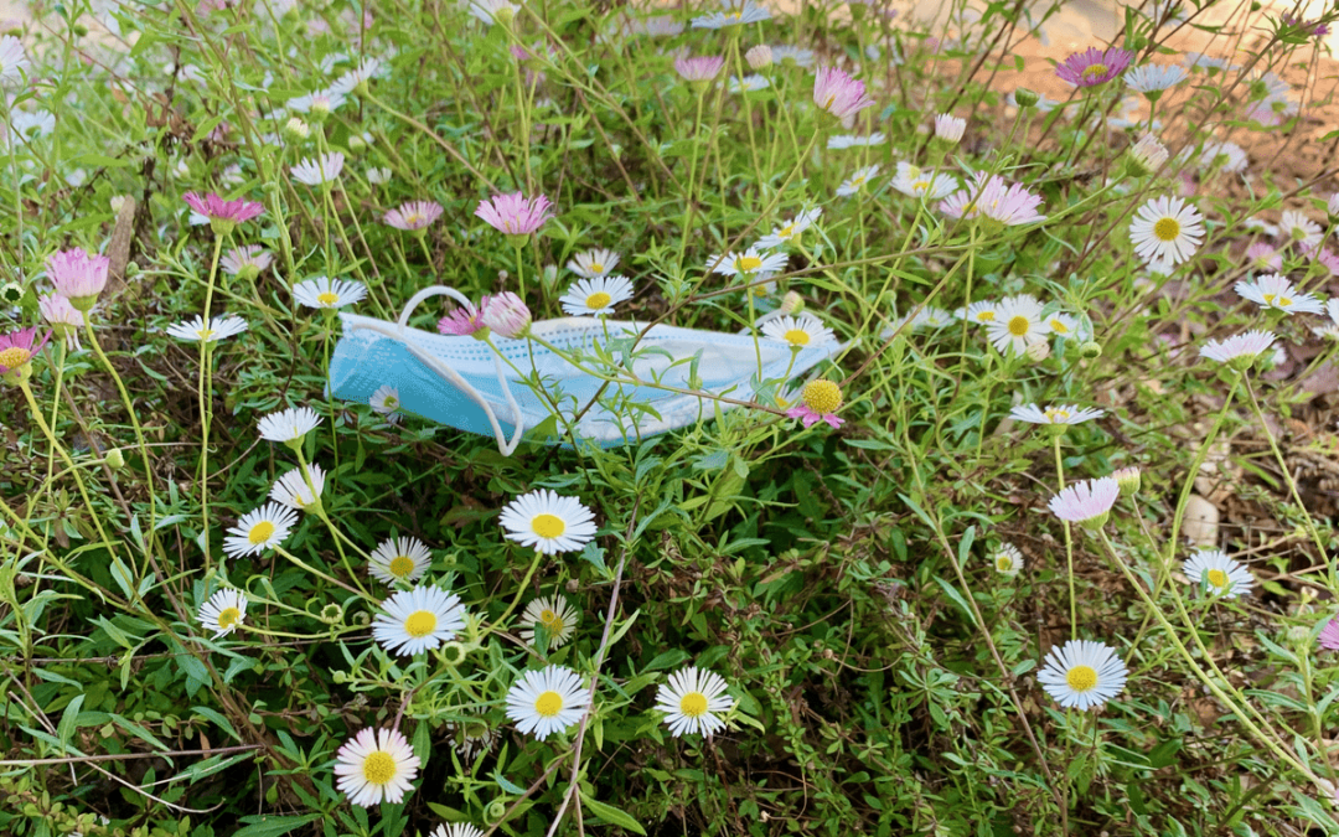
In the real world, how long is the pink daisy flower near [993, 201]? 27 mm
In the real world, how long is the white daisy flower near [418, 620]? 25 mm
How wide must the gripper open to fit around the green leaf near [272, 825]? 5 mm
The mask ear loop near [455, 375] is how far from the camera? 412 mm
